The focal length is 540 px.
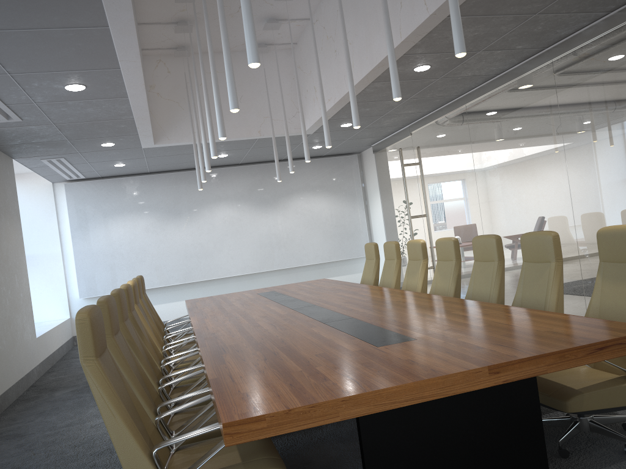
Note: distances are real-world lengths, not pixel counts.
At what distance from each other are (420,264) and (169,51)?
555 cm

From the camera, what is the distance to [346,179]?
42.7ft

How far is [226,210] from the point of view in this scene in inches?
483

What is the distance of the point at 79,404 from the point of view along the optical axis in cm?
648

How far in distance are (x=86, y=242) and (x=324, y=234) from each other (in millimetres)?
5264

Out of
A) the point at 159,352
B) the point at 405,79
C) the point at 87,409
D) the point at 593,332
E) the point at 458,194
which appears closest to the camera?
the point at 593,332

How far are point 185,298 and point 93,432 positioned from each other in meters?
6.92

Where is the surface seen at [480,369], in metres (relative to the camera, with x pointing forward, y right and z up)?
(2.56, 0.79, -0.64)

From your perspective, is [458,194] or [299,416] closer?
[299,416]

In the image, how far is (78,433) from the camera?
534 cm

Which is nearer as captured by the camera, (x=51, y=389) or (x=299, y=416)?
(x=299, y=416)

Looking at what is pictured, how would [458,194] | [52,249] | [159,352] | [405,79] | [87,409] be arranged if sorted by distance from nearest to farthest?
[159,352] → [87,409] → [405,79] → [458,194] → [52,249]

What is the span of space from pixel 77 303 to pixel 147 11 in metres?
6.77

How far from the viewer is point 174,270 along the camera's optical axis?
470 inches

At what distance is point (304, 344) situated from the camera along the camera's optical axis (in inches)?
146

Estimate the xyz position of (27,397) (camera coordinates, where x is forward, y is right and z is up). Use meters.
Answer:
(7.24, -3.81, -2.18)

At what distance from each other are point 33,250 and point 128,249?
1.91 metres

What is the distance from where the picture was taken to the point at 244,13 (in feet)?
10.1

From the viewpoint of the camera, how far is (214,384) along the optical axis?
292 cm

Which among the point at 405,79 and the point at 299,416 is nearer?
the point at 299,416

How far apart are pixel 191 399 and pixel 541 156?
526 cm

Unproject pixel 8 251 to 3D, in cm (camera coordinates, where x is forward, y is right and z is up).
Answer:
(777, -437, -24)

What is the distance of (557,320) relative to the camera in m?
3.35
